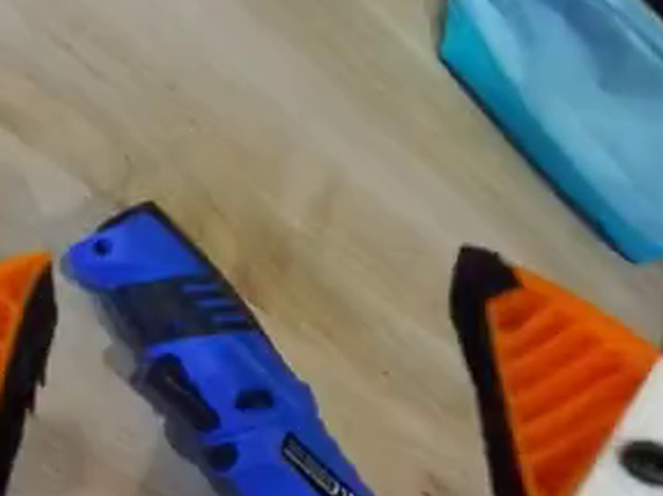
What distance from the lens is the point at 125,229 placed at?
30.7cm

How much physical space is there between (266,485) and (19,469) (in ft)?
0.30

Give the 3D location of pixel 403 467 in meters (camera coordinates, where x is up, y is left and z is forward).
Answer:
(-0.106, -0.034, 0.417)

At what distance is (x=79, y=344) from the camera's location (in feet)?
1.06

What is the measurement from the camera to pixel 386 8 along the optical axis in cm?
47.1

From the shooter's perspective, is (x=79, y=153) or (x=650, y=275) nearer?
(x=79, y=153)

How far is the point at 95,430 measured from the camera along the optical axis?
322mm

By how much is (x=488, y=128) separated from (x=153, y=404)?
0.27m

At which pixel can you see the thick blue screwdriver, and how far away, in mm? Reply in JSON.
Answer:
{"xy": [232, 409], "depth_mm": 320}

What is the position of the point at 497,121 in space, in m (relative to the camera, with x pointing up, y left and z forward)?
(0.075, -0.096, 0.508)

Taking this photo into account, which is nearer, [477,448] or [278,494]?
[278,494]

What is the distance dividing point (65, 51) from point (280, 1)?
0.407ft

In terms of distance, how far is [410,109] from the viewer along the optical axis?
46.6cm

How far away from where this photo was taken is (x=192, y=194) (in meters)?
0.37

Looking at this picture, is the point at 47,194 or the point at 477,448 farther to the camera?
the point at 477,448

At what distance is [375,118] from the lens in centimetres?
44.8

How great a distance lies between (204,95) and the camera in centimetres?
38.3

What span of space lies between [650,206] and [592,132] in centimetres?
6.0
